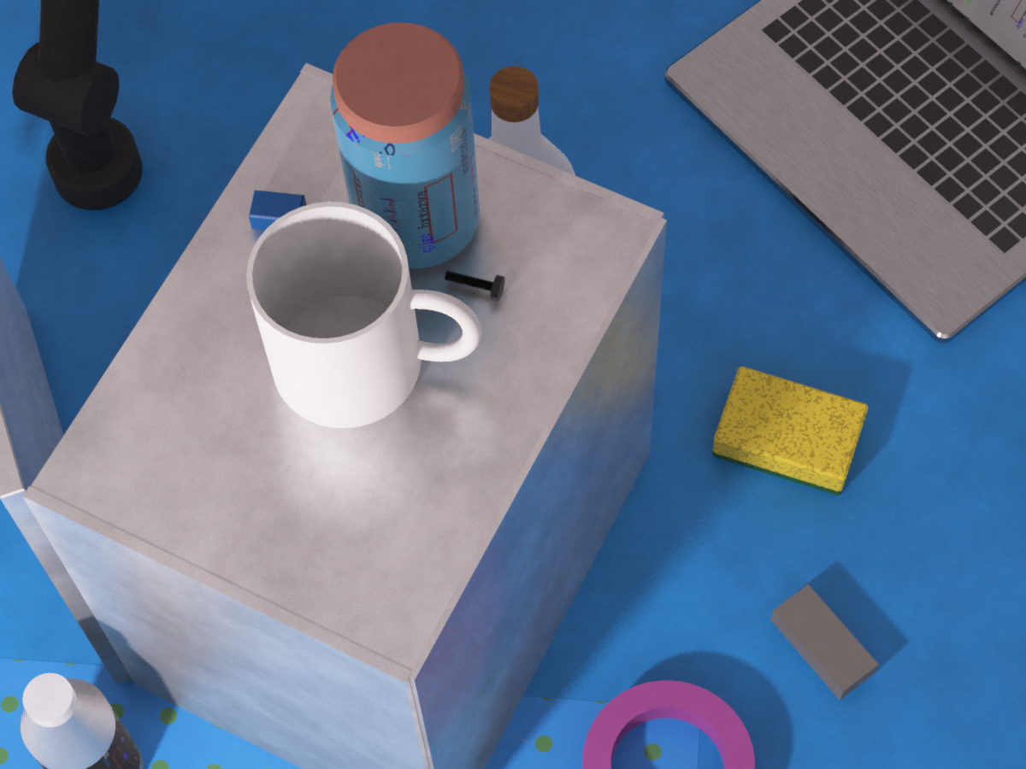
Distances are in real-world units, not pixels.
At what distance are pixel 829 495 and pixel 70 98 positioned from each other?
0.604 meters

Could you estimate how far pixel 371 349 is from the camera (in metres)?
1.105

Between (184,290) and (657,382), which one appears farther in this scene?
(657,382)

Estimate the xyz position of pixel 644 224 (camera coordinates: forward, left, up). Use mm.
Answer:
(1228, -75, 92)

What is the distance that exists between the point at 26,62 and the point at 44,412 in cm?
25.9

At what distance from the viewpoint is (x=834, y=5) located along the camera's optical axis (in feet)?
5.497

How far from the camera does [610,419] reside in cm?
132.7

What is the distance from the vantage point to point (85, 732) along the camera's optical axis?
1.313m

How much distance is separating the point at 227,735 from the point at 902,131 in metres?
0.676

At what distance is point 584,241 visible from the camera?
4.016ft

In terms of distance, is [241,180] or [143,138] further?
[143,138]

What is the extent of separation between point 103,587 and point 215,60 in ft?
1.866

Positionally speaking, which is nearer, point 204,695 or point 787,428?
point 204,695

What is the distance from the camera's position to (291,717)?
131.3 centimetres

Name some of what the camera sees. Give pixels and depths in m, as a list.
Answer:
- jar (409, 137): 1.096 m
- mug (338, 296): 1.207 m

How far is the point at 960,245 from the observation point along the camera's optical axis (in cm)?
158.0

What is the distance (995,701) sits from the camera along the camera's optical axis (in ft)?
4.723

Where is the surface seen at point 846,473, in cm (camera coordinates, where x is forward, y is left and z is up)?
(148.4, -23.1, -6.2)
